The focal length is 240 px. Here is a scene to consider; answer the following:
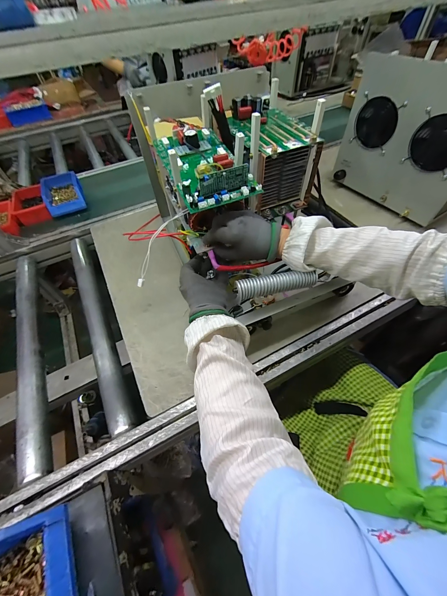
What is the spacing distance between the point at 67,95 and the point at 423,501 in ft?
6.723

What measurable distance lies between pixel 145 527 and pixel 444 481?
26.93 inches

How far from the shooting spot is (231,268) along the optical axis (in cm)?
44.4

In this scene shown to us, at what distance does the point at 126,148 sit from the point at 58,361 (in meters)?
1.085

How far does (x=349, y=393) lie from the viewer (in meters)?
0.540

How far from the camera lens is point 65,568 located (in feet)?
0.925

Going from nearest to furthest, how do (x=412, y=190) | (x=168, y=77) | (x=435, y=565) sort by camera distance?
(x=435, y=565) → (x=412, y=190) → (x=168, y=77)

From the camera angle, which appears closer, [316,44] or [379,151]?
[379,151]

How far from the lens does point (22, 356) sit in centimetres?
50.2

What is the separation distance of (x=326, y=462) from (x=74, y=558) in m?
0.381

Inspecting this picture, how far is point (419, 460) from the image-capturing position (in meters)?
0.190

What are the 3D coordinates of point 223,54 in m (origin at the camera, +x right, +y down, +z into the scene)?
(0.002, -1.112, 1.100)

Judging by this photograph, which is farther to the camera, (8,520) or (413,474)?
(8,520)

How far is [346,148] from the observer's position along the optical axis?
0.703 metres

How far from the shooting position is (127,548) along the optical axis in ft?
1.063

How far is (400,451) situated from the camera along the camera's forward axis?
203 mm

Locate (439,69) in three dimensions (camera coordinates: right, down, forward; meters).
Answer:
(0.444, -0.469, 0.498)

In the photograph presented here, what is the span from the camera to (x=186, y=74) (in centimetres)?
108.5

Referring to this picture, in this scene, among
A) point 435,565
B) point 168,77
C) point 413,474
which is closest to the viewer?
point 435,565

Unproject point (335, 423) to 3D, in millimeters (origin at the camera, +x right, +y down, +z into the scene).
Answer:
(223, 250, 485)

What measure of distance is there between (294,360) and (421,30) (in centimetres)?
161.3

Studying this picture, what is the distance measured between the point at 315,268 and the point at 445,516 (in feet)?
1.020

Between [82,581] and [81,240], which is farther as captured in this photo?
[81,240]
